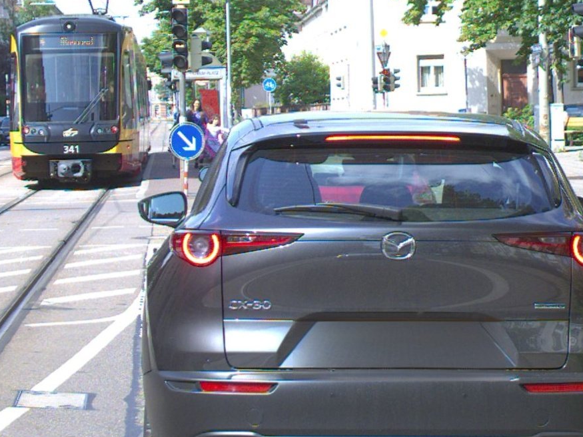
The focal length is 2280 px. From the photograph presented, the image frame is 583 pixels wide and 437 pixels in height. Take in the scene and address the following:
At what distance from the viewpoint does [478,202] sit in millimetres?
8339

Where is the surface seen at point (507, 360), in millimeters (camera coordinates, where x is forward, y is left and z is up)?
(7677, -725, -473)

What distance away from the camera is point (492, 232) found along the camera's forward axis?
7742 millimetres

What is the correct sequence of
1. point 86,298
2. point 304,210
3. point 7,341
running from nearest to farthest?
point 304,210 → point 7,341 → point 86,298

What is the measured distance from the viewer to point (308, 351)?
776 cm

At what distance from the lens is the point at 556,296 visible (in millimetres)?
7671

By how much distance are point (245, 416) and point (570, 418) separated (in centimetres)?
109

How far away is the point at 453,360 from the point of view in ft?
25.4

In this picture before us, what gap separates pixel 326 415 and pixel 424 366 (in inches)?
16.3

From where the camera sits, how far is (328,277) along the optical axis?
7687 millimetres

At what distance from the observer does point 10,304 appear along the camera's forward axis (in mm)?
18081

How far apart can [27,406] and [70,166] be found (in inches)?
1338

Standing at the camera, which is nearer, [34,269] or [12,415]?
[12,415]

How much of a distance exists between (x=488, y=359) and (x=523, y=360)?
0.59 ft

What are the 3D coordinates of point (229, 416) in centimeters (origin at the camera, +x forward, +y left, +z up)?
(767, 21, -66)

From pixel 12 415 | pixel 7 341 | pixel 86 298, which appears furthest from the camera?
pixel 86 298

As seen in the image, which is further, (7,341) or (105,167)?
(105,167)

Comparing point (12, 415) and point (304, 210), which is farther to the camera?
point (12, 415)

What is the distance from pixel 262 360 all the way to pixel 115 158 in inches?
1502

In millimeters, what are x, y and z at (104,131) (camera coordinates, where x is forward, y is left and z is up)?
(44790, 3649, 1695)

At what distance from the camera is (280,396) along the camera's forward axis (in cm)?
779

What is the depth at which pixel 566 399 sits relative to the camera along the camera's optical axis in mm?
7668

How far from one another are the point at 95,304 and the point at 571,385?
1064cm
